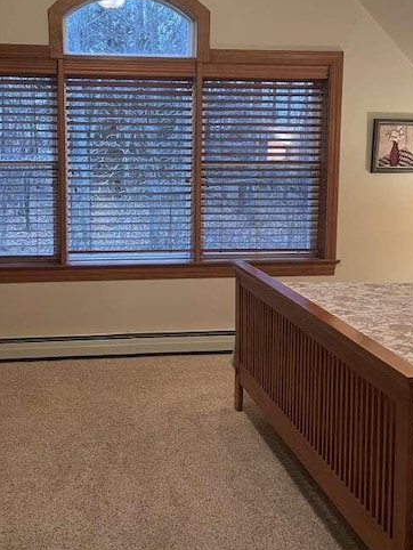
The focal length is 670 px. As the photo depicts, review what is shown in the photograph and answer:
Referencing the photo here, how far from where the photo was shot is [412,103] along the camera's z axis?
4677 millimetres

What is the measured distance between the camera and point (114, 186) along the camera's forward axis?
4.47 meters

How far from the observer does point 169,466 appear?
3.06 meters

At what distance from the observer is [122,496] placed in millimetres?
2801

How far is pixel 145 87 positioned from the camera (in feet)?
14.3

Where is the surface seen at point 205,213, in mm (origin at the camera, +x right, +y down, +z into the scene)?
(-6, -427, 4627)

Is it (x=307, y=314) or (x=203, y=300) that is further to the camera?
(x=203, y=300)

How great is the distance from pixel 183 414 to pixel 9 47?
97.5 inches

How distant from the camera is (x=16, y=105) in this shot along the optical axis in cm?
420

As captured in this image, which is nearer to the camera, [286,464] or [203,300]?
[286,464]

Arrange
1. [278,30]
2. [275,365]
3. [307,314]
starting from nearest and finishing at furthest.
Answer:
[307,314] < [275,365] < [278,30]

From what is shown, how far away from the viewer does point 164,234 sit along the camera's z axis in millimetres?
4617

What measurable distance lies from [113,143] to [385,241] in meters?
2.05

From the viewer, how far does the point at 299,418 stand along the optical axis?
2.89 metres

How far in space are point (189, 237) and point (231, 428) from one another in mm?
1571

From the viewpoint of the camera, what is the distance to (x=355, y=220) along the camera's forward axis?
4.78 meters

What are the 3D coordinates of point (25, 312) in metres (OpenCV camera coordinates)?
(-1.20, 0.24, 4.40)

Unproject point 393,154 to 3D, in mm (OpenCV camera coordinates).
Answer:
(1301, -847, 4715)

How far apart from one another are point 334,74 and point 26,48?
2061mm

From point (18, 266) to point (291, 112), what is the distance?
2128mm

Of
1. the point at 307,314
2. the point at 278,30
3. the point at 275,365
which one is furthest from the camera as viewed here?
the point at 278,30

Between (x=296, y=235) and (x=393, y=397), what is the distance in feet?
9.24

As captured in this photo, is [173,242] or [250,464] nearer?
[250,464]
